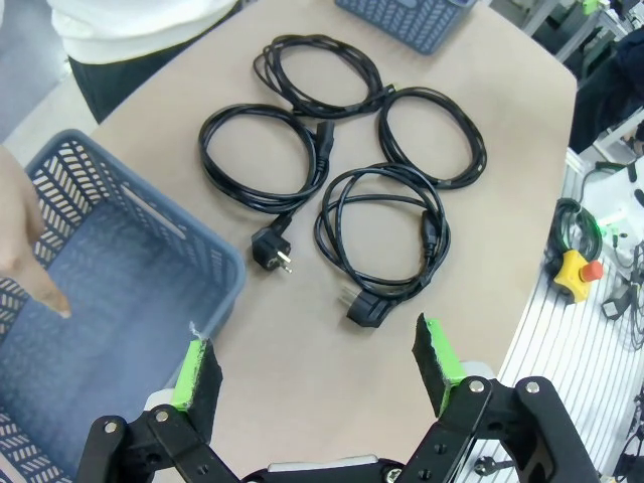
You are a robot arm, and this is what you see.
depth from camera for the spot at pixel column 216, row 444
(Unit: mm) 320 mm.
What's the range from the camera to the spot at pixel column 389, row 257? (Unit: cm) 42 cm.
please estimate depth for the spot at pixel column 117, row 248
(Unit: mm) 355 mm.
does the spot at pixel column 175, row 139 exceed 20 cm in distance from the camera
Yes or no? Yes.
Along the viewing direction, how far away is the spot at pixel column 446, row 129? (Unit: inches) 20 in.
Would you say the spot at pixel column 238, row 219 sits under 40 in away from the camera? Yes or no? Yes.
